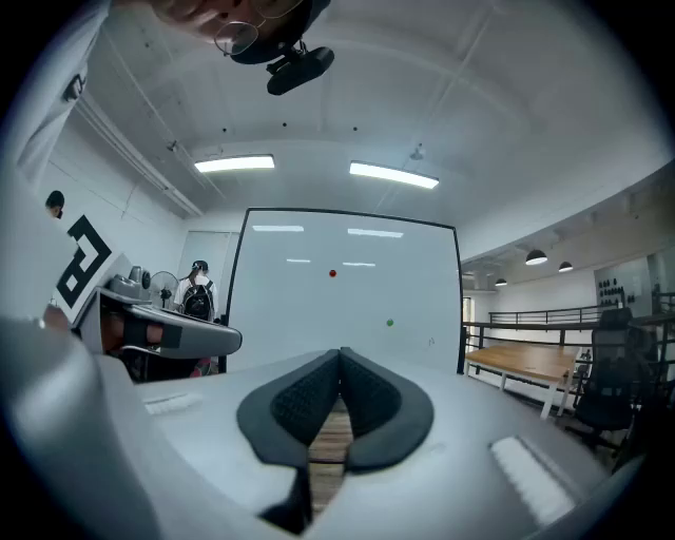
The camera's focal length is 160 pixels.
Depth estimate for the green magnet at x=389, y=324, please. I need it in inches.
25.7in
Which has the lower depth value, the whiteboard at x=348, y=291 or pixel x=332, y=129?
the whiteboard at x=348, y=291
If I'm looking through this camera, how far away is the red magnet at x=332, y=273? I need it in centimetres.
69.0cm
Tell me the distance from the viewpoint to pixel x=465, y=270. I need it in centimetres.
388.9cm
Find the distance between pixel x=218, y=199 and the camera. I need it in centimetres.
303.6cm
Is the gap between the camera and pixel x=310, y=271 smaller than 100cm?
yes
